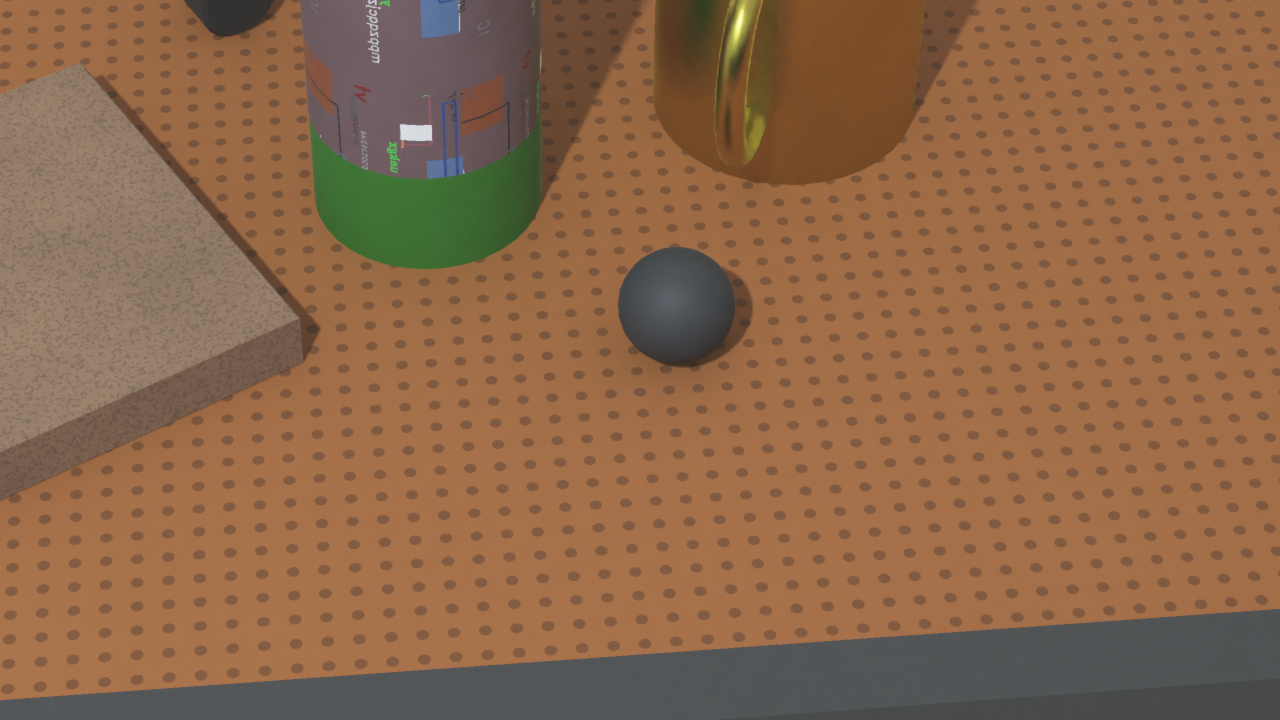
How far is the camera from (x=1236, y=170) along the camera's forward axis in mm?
1098

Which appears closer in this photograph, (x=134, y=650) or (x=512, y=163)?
(x=134, y=650)

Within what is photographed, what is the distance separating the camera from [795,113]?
1.07m

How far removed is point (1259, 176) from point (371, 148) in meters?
0.30

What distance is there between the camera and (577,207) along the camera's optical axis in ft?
3.54

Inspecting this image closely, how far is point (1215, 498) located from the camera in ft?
3.26

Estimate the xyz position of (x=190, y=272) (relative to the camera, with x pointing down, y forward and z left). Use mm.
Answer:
(-28, 1024, 142)

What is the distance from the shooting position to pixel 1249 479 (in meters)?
1.00

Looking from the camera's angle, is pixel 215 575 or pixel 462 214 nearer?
pixel 215 575

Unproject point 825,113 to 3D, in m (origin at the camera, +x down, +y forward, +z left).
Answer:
(-0.081, 1.067, -0.061)

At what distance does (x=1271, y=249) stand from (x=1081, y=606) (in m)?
0.17

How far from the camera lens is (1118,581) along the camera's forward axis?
3.179ft

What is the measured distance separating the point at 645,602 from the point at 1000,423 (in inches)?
5.27

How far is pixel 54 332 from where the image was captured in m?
1.00

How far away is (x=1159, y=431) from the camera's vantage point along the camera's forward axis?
1.01 meters

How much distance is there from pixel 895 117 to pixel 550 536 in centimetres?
20.9

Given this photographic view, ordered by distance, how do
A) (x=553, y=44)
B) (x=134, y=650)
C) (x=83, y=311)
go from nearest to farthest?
(x=134, y=650) → (x=83, y=311) → (x=553, y=44)
